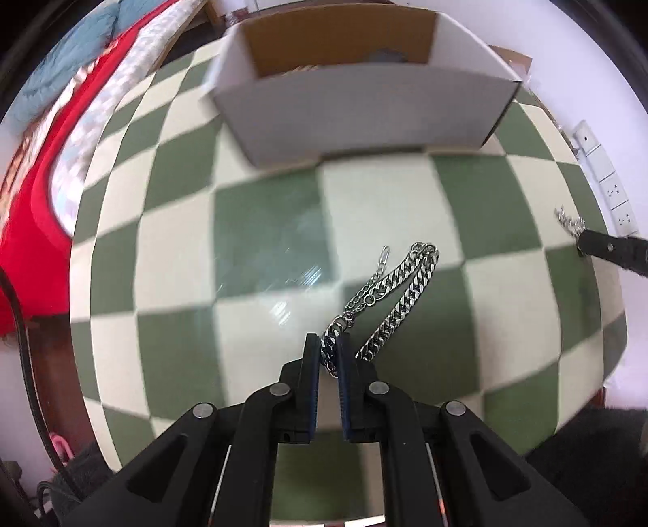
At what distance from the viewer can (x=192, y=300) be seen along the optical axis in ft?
0.455

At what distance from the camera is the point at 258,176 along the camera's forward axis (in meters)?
0.151

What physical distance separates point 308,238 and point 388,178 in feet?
0.205

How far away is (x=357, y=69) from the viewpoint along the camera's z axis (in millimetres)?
85

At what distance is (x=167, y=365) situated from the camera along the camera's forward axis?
0.132 meters

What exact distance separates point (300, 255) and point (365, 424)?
0.097m

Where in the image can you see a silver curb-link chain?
(407,301)

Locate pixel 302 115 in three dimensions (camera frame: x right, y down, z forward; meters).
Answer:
(-0.012, -0.085, 0.113)

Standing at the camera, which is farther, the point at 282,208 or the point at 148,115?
the point at 148,115

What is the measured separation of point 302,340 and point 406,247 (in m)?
0.077

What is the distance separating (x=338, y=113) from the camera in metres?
0.114

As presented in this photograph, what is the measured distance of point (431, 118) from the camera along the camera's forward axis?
4.65 inches

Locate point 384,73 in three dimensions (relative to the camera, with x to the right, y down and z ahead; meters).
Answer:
(0.028, -0.096, 0.087)

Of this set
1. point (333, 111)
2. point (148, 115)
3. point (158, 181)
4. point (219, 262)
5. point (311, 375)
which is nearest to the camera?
point (311, 375)

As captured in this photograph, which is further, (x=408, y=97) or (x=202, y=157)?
(x=202, y=157)

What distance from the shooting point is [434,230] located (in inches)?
5.29

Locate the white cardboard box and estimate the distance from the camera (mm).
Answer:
(364,109), 112 mm

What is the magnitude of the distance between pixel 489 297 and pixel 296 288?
4.47 inches

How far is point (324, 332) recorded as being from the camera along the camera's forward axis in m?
0.129
